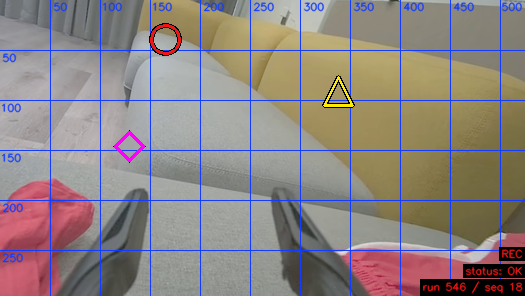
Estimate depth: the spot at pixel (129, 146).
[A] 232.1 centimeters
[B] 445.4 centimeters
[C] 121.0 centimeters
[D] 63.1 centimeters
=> D
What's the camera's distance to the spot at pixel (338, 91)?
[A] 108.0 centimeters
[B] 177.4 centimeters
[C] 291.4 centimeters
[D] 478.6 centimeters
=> A
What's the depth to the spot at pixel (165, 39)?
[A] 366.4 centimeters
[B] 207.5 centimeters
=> B
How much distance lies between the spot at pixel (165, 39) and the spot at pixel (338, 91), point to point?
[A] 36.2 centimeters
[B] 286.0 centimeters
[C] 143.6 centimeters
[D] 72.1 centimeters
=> C
